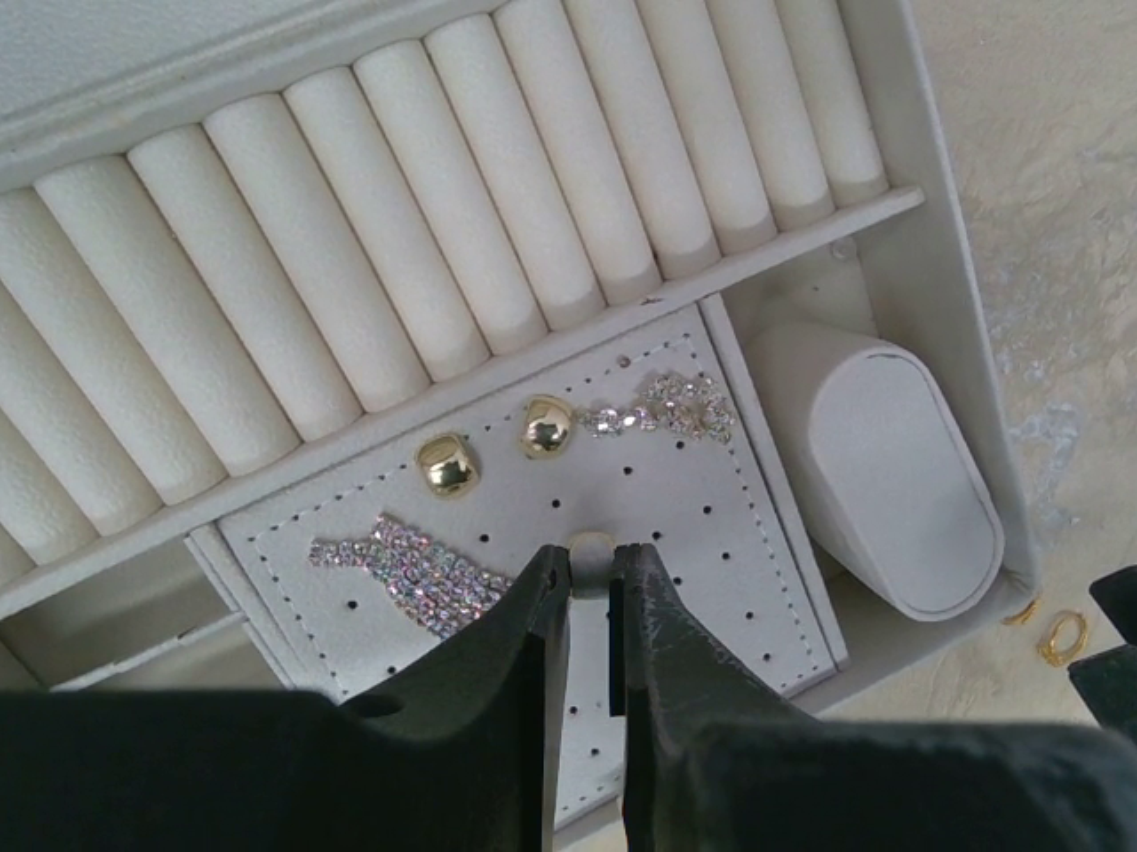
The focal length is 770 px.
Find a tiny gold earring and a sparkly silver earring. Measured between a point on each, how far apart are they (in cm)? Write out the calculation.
Tiny gold earring: at (446, 462), depth ≈ 14.8 cm
Sparkly silver earring: at (446, 590), depth ≈ 15.4 cm
Offset across the image ≈ 2.6 cm
Depth offset = 15.4 − 14.8 = 0.6 cm
Straight-line distance = √(offset across the image² + depth offset²) = √(2.6² + 0.6²) = 2.7 cm
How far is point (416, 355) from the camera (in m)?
0.151
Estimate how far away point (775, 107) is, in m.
0.154
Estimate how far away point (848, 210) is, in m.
0.159
